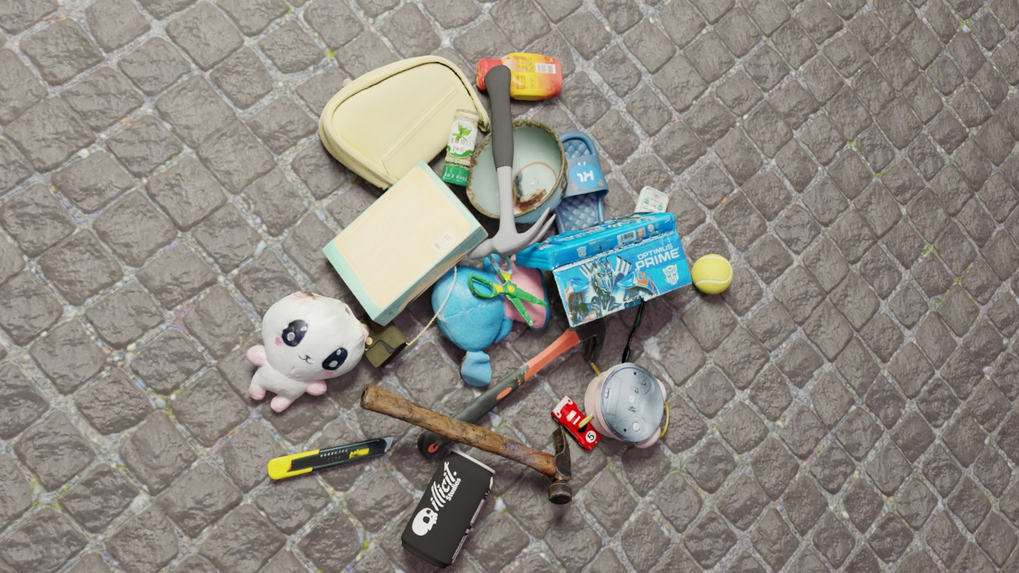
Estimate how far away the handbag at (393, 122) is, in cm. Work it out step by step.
Opposite edges: (331, 155), (466, 76)
Actual size across the view ≈ 23.2 cm
Size in the image = √((466 - 331)² + (155 - 76)²) = 156 px
Focal length ≈ 730 px
Distance from the camera = focal length · actual size / size in the image = 730 · 23.2 / 156 = 108.6 cm
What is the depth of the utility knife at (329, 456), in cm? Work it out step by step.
Opposite edges: (267, 471), (392, 443)
Actual size across the view ≈ 17.7 cm
Size in the image = √((392 - 267)² + (471 - 443)²) = 128 px
Distance from the camera = focal length · actual size / size in the image = 730 · 17.7 / 128 = 100.9 cm
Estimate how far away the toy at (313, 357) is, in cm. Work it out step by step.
Opposite edges: (249, 395), (350, 308)
Actual size across the view ≈ 18.1 cm
Size in the image = √((350 - 249)² + (395 - 308)²) = 133 px
Distance from the camera = focal length · actual size / size in the image = 730 · 18.1 / 133 = 99.3 cm
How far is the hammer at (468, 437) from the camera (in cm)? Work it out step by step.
Opposite edges: (362, 390), (572, 494)
Actual size across the view ≈ 32.3 cm
Size in the image = √((572 - 362)² + (494 - 390)²) = 234 px
Distance from the camera = focal length · actual size / size in the image = 730 · 32.3 / 234 = 100.8 cm
